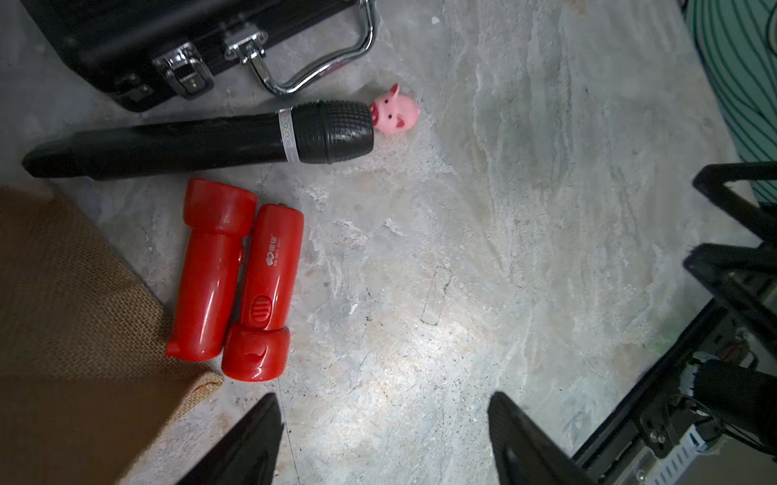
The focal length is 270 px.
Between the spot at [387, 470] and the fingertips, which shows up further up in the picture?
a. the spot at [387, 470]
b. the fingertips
b.
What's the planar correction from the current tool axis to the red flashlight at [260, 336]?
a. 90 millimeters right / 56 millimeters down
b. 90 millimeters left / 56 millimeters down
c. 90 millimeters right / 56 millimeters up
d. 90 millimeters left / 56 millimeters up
b.
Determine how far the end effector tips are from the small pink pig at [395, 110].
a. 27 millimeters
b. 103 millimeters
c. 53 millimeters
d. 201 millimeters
d.
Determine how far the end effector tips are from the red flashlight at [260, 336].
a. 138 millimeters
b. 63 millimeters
a.
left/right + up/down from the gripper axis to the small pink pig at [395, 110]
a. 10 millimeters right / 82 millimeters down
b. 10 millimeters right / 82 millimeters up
b.
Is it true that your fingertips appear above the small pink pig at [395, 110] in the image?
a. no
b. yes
a.
